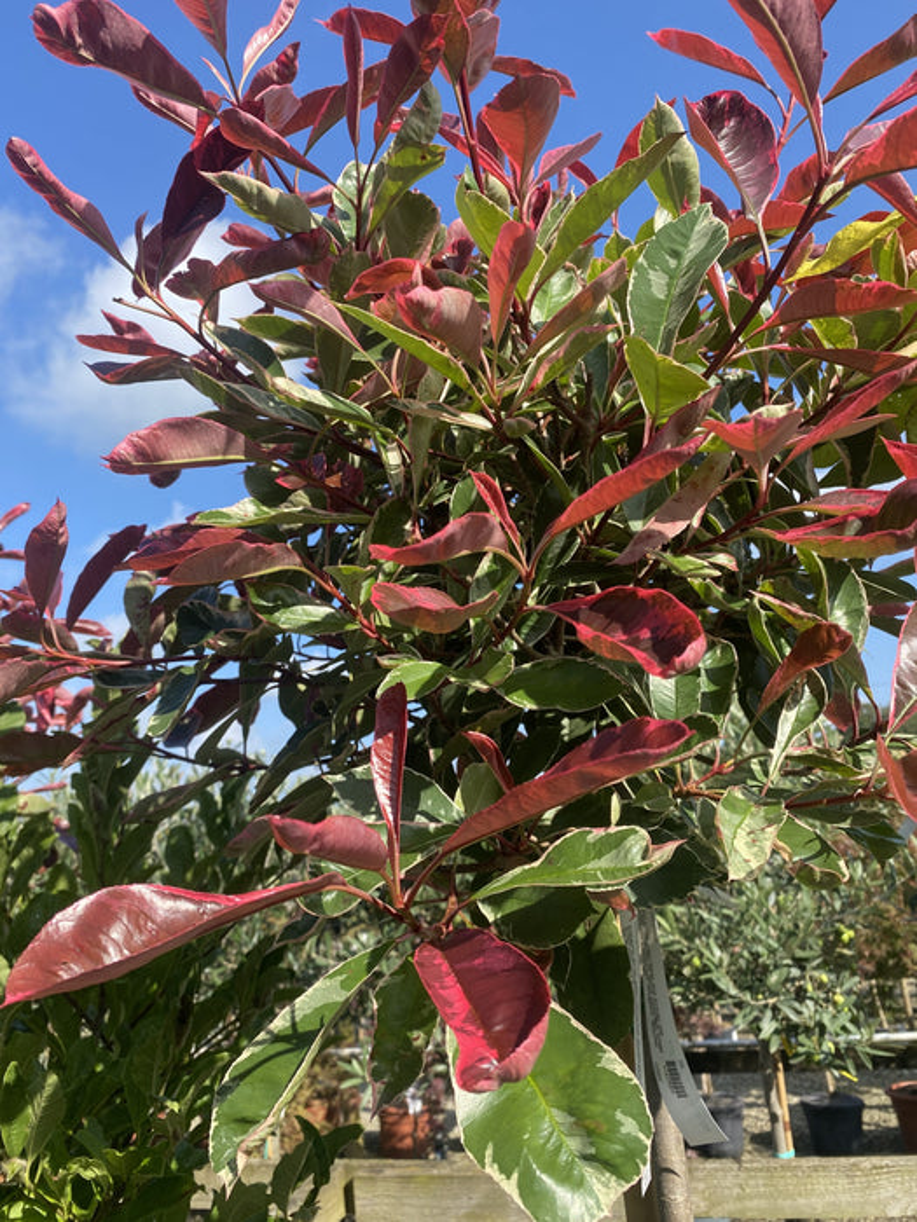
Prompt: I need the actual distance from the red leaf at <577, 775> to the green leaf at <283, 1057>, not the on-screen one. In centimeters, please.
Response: They're about 15.5 cm apart.

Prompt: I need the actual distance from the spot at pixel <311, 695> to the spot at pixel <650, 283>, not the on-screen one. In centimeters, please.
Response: They're about 29.0 cm apart.

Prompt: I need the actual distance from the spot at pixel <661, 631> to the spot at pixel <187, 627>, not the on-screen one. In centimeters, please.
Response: They're about 29.3 cm apart.

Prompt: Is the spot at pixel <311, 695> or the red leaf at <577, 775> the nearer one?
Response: It's the red leaf at <577, 775>.

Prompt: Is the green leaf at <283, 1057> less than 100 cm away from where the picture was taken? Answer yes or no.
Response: yes

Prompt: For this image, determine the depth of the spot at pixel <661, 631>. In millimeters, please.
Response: Approximately 501 mm.

